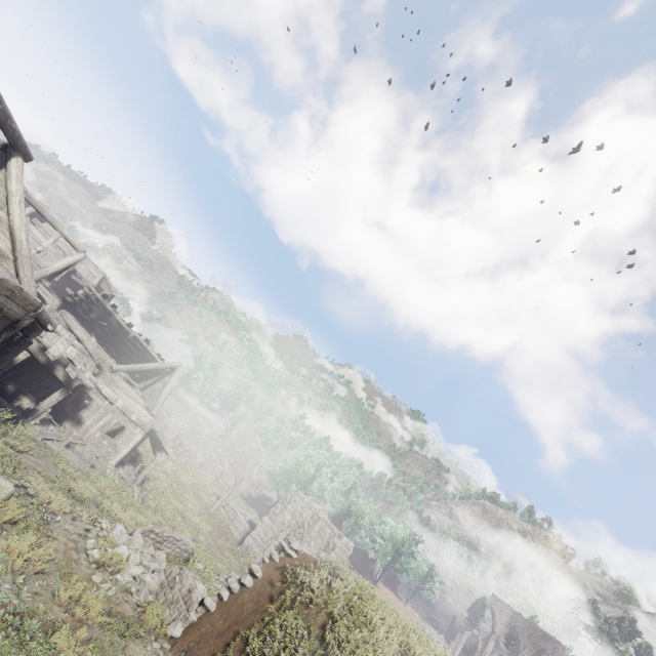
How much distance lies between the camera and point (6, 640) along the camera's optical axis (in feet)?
15.6

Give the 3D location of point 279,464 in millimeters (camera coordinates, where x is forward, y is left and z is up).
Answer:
(39188, 5817, -16349)

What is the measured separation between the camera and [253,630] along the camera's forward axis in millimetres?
6551

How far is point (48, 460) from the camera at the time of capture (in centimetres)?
1258

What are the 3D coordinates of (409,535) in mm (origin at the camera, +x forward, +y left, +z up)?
(48594, -12073, -30751)

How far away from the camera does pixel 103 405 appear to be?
17.7 metres

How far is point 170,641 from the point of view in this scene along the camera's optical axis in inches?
276

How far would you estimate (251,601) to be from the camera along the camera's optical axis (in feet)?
23.7

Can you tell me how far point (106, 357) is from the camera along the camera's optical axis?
69.3 feet

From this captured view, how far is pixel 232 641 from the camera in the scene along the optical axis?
6562 millimetres

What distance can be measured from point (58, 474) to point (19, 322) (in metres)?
5.89

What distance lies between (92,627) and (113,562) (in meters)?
1.90

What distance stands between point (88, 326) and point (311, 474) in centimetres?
2817

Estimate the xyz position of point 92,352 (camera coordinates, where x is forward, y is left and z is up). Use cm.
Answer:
(1697, 1217, -125)

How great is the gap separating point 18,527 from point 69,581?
1.62 meters

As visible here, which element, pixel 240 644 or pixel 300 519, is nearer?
pixel 240 644

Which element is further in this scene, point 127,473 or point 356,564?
point 356,564

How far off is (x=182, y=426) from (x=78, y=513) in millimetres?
45343

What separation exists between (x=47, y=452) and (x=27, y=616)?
10478 mm

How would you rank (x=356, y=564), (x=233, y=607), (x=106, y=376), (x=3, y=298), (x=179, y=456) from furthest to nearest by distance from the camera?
(x=356, y=564) > (x=179, y=456) > (x=106, y=376) > (x=3, y=298) > (x=233, y=607)

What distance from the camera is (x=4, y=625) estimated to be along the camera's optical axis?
4898 millimetres

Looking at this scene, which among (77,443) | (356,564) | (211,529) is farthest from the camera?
(356,564)

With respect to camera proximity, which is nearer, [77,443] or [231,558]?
[77,443]
